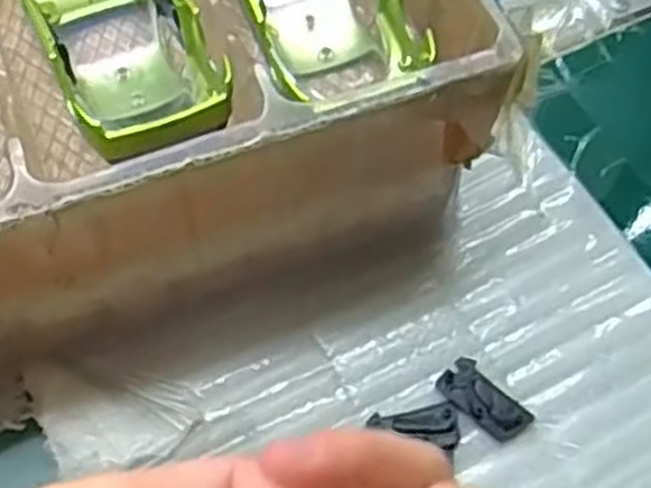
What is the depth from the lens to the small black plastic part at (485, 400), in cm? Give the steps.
Edges: (448, 369), (519, 435)
True span across the line of sight ≈ 3.6 cm
Apparent span = sqrt((519 - 448)^2 + (435 - 369)^2) = 97 px
Focal length ≈ 860 px
Depth = focal length * true span / apparent span = 860 * 3.6 / 97 = 31.9 cm
